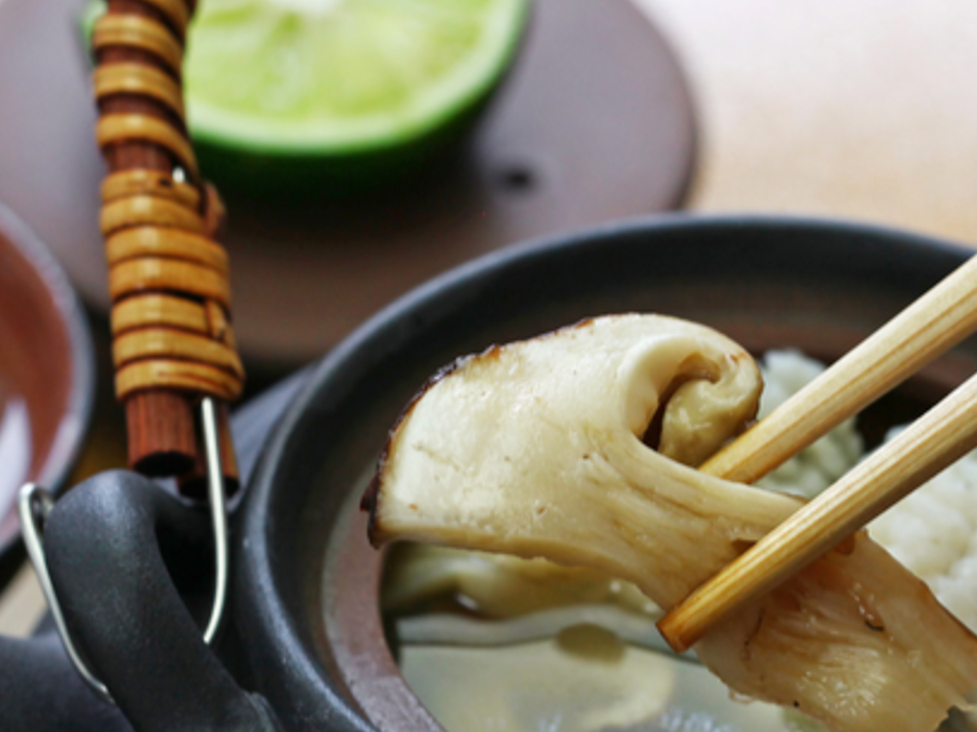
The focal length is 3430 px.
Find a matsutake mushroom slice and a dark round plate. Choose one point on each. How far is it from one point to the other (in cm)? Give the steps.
Matsutake mushroom slice: at (670, 519), depth ≈ 25.6 cm
Dark round plate: at (373, 246), depth ≈ 38.9 cm
Offset across the image ≈ 4.2 cm
Depth offset = 38.9 - 25.6 = 13.3 cm
Total distance = √(offset across the image² + depth offset²) = √(4.2² + 13.3²) = 13.9 cm
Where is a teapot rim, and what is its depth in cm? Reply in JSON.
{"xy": [886, 253], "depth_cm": 28.5}
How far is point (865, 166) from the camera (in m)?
0.421
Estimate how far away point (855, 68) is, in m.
0.436
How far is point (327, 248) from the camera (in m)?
0.387
